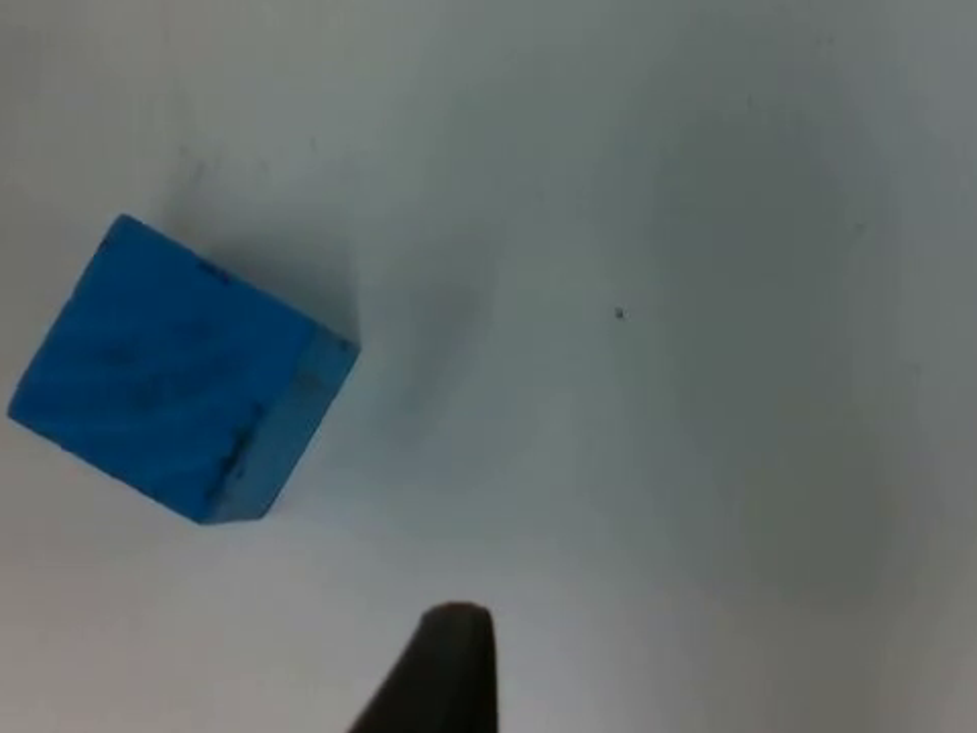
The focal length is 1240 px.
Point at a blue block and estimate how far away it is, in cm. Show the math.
Pixel: (176, 377)
Edge pixels: (62, 312), (302, 449)
Span in pixels = √((302 − 62)² + (449 − 312)²) = 276 px
Actual span ≈ 6.3 cm
Distance = focal length × actual span ÷ span in pixels = 1240 × 6.3 ÷ 276 = 28.3 cm
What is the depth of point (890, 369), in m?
0.306
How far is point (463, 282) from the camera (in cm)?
31.2
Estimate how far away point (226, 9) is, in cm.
32.2
